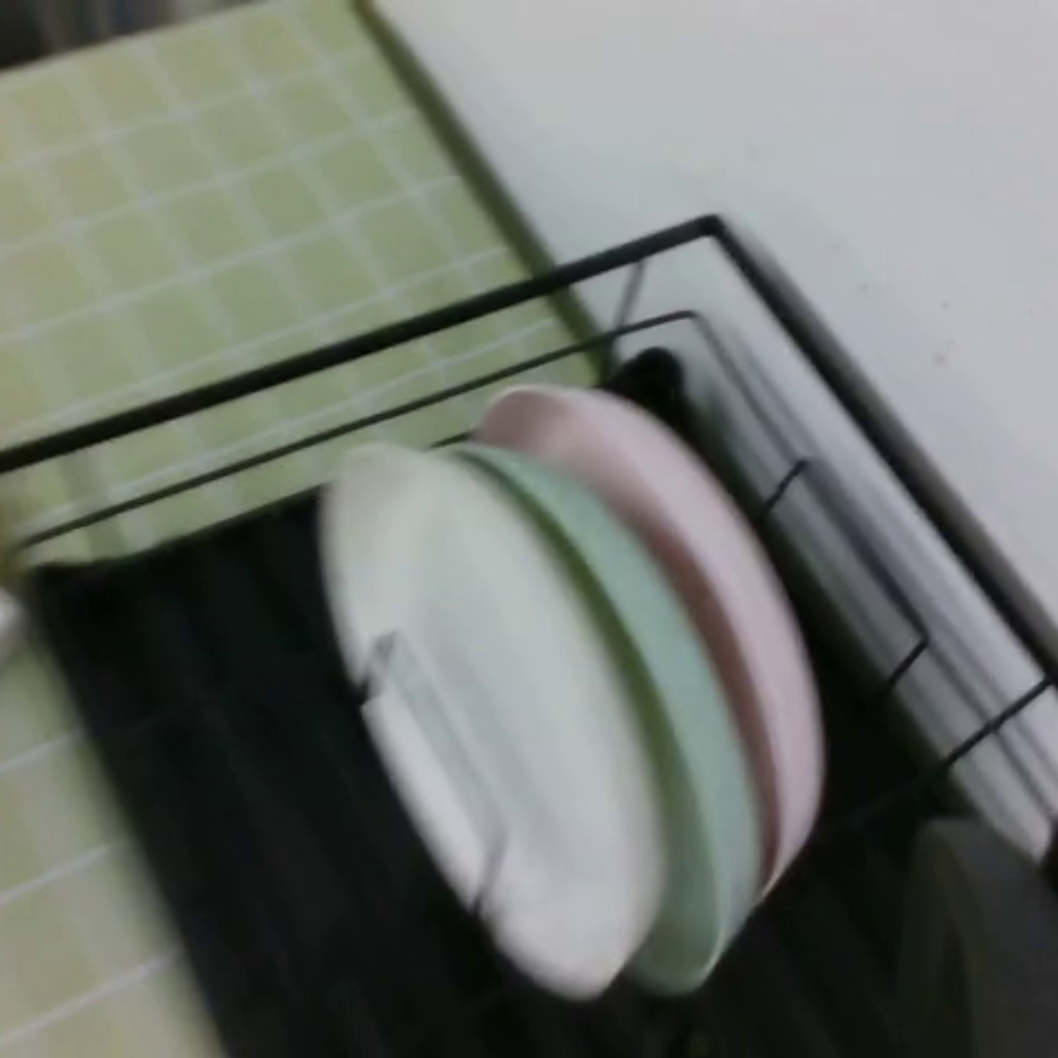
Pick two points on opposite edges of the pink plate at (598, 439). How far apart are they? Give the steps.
Physical span ≈ 15.2 cm
Edges: (552, 386), (818, 801)
Span in pixels = √((818 - 552)² + (801 - 386)²) = 493 px
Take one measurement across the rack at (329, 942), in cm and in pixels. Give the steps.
Physical span ≈ 32.7 cm
Edges: (144, 851), (1008, 565)
Span in pixels = √((1008 - 144)² + (851 - 565)²) = 910 px
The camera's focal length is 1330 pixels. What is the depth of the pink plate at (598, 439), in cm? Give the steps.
Depth = focal length × physical span / span in pixels = 1330 × 15.2 / 493 = 41.0 cm
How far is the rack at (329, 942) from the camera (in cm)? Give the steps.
Depth = focal length × physical span / span in pixels = 1330 × 32.7 / 910 = 47.8 cm
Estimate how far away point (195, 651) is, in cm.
53.3
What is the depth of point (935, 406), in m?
0.48
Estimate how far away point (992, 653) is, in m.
0.50
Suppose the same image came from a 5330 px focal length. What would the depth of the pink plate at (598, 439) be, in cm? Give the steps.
Depth = focal length × physical span / span in pixels = 5330 × 15.2 / 493 = 164.3 cm
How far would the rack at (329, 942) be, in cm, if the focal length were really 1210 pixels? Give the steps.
Depth = focal length × physical span / span in pixels = 1210 × 32.7 / 910 = 43.5 cm
